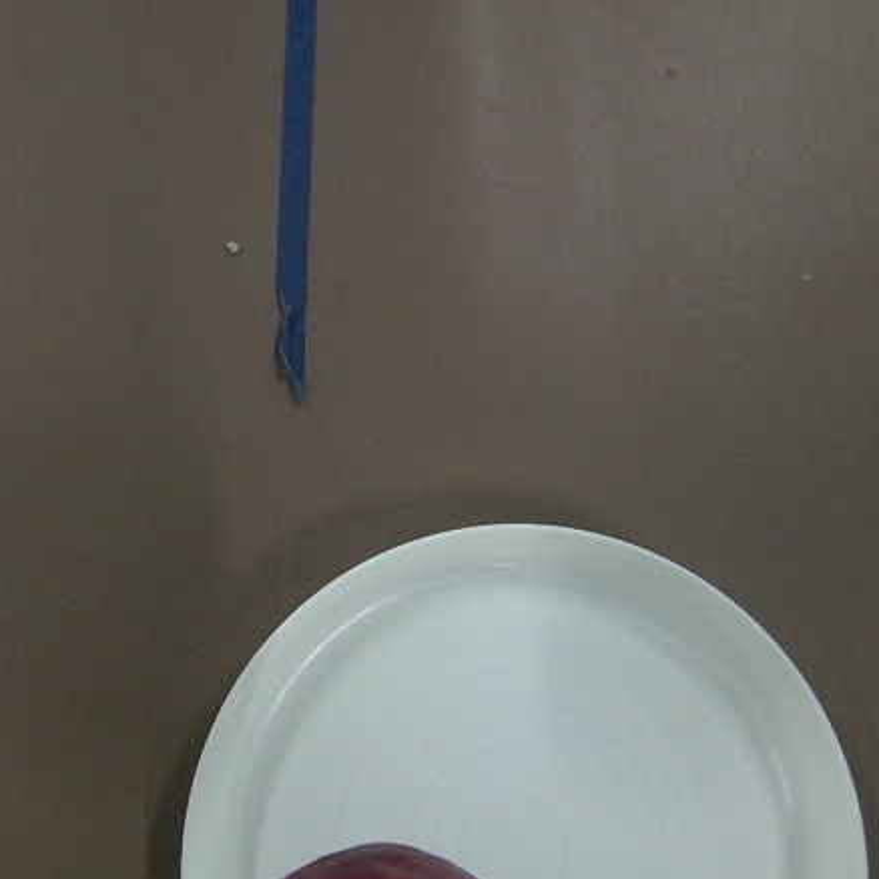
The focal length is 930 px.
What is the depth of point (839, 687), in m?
0.275
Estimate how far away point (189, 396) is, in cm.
28.2
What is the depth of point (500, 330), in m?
0.286
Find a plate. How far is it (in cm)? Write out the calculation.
Position in the image: (532, 703)
Endpoints: (207, 744), (837, 744)
Size in the image = 837 - 207 = 630 px
Actual size: about 17.4 cm
Depth = focal length * actual size / size in the image = 930 * 17.4 / 630 = 25.7 cm
